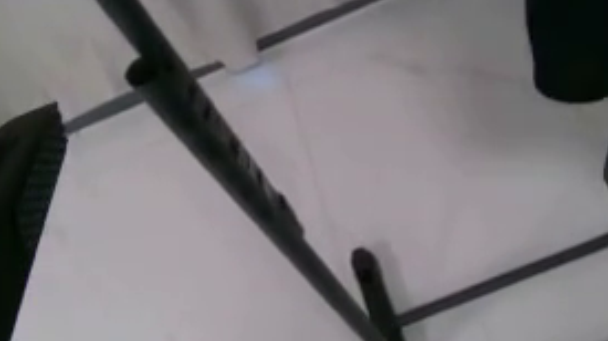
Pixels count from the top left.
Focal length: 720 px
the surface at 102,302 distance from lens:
1.31m.
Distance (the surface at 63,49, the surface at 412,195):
0.75m.
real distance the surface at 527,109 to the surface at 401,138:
0.22m.
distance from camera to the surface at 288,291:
1.21m.
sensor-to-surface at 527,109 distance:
1.23m.
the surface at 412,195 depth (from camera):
1.22m.
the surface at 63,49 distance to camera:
1.42m.
